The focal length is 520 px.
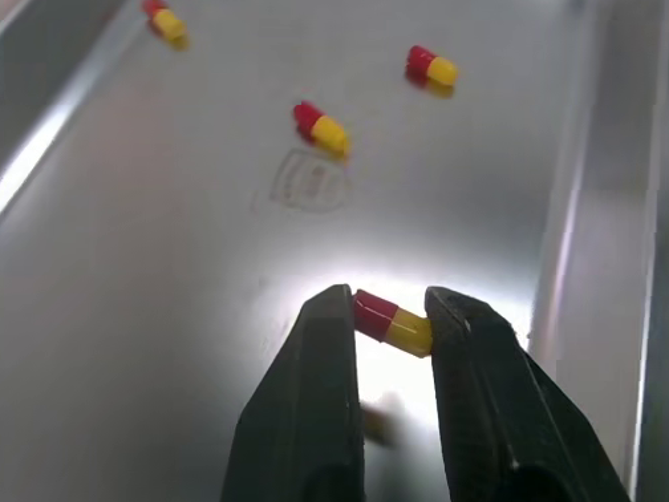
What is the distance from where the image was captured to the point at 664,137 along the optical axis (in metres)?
0.145

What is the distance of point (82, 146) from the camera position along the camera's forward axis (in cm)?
18.0

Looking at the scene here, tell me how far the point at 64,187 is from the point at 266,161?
67mm

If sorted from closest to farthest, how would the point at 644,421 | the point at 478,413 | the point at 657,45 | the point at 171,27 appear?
the point at 478,413, the point at 644,421, the point at 657,45, the point at 171,27

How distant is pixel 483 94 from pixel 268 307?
4.42 inches

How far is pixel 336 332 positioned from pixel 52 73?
0.520ft

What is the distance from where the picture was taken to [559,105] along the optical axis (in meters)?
0.187

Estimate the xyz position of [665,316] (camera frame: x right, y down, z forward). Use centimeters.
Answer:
(7.8, 1.6, 12.0)

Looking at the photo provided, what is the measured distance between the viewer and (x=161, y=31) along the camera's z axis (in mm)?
203

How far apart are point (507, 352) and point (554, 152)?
127mm

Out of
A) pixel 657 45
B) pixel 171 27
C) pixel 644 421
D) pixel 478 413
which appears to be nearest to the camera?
pixel 478 413

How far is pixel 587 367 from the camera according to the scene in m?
0.130

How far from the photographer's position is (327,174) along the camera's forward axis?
0.583ft

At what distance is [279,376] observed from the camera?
71mm

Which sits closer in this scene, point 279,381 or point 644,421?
point 279,381

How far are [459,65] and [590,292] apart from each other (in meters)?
0.102

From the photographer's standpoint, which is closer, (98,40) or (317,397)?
(317,397)

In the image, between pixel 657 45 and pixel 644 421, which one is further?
pixel 657 45

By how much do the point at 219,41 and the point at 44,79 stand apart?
6.4cm

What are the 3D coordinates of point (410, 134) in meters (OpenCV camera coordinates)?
(0.027, -0.041, 0.185)

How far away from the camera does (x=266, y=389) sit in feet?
0.227

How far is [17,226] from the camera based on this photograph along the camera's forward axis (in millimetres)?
167

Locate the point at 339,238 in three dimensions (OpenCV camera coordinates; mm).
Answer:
(2, -4, 164)
